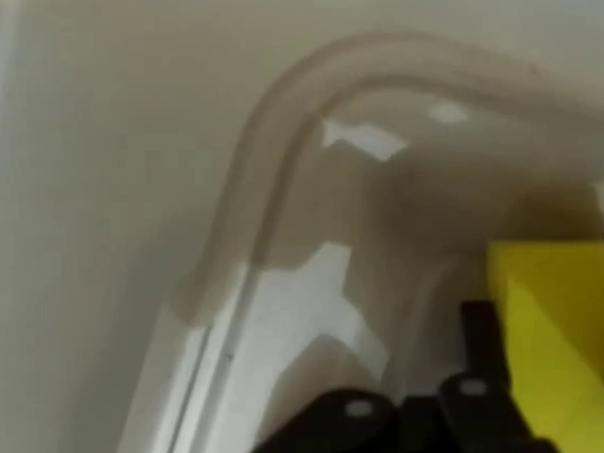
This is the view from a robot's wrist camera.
Depth check: is the bright yellow block near 579,352 in front of the surface at 11,350 from the camera's point of view? Yes or no?
Answer: Yes.
Which of the surface at 87,245 and the surface at 341,442 is at the front, depth-wise? Use a full sentence.
Answer: Of the surface at 87,245 and the surface at 341,442, the lower depth value goes to the surface at 341,442.
distance camera the surface at 183,265
Use a full sentence.
Answer: From where the picture was taken, the surface at 183,265 is about 196 mm away.
What's the camera depth reading for the surface at 558,319? Use a full sentence.
Answer: The camera sees the surface at 558,319 at a depth of 145 mm.
camera to the surface at 435,309 distance pls
Use a full sentence.
Answer: Relative to the camera, the surface at 435,309 sits at a depth of 182 mm.
What's the depth to the surface at 458,419? Use a full sentence.
Answer: The camera sees the surface at 458,419 at a depth of 113 mm.
